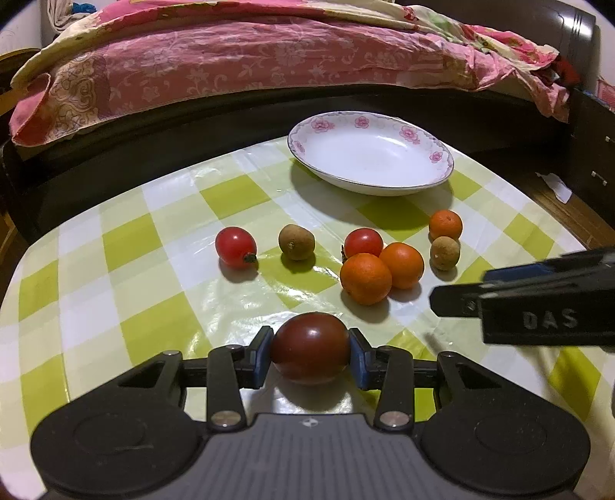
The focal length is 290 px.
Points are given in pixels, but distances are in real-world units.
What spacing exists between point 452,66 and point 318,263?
1.639ft

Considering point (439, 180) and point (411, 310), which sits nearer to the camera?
point (411, 310)

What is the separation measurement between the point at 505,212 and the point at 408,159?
0.133m

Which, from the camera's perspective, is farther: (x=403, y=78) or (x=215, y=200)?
(x=403, y=78)

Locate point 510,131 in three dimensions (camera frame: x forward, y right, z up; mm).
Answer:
(636, 611, 411)

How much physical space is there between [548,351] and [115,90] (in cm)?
49.0

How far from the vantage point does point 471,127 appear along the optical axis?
0.535 metres

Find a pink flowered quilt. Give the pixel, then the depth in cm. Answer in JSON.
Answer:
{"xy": [231, 65], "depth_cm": 26.8}

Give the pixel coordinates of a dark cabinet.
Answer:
[591,154]

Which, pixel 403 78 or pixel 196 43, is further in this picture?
pixel 403 78

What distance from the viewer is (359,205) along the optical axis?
0.265 meters

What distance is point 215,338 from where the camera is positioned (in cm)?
17.0

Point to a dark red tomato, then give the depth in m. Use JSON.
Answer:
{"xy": [311, 348], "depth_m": 0.120}

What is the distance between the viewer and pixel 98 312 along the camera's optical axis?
173mm

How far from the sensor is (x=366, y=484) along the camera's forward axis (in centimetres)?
4.1

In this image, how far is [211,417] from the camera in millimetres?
61

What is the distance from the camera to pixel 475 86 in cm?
44.0

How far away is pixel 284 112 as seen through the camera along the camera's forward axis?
1.097 feet

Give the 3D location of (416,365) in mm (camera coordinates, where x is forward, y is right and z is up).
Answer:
(96, 40, -36)

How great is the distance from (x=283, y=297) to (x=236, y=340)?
4.4cm
